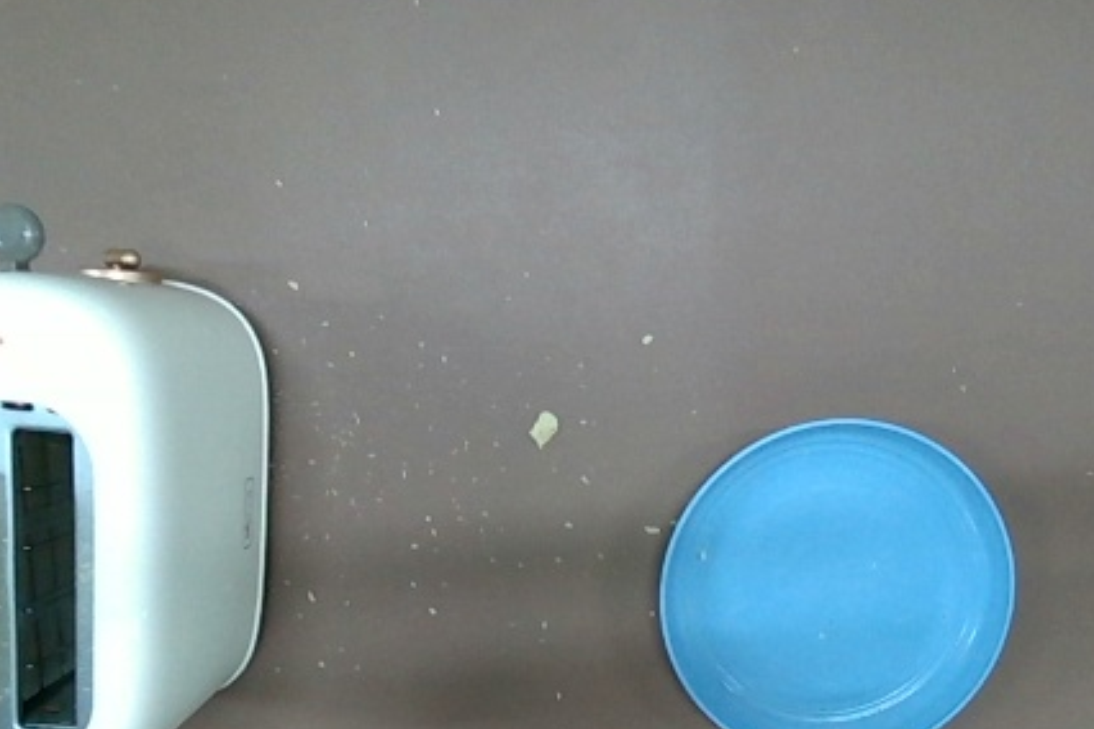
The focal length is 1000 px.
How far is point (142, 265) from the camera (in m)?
0.542
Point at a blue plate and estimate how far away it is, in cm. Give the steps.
Pixel: (838, 591)
Edges: (661, 591), (1015, 591)
Apparent span = 1015 - 661 = 354 px
True span: about 19.7 cm
Distance = focal length * true span / apparent span = 1000 * 19.7 / 354 = 55.6 cm
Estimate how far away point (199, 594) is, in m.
0.463
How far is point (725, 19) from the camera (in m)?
0.523
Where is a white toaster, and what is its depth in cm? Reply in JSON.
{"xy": [137, 524], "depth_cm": 40.7}
